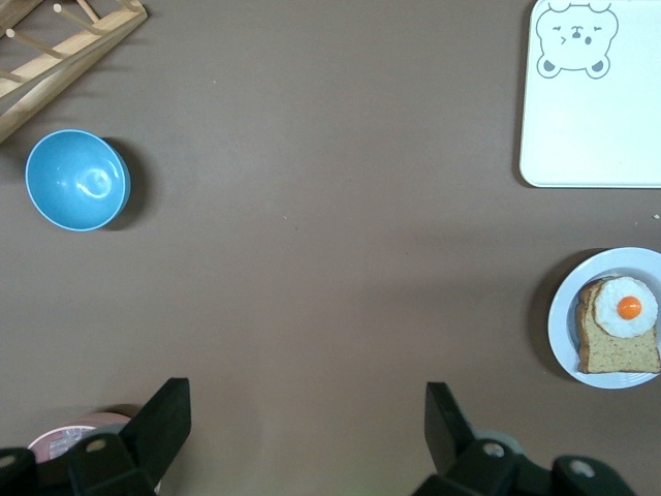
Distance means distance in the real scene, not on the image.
The spot at (398, 49) lies at a distance from the spot at (48, 404) of about 769 mm.
The spot at (162, 202) lies at a distance from the spot at (195, 66) of about 199 mm.
The spot at (145, 292) lies at a distance from the spot at (350, 412) of about 375 mm.
The spot at (145, 292) lies at roughly 613 mm from the camera.
From the viewpoint of this photo, the spot at (48, 404) is 637 mm away.
The camera is separated from the spot at (350, 412) by 647 mm.
The distance from the camera to the spot at (195, 66) comes out to 564 mm.
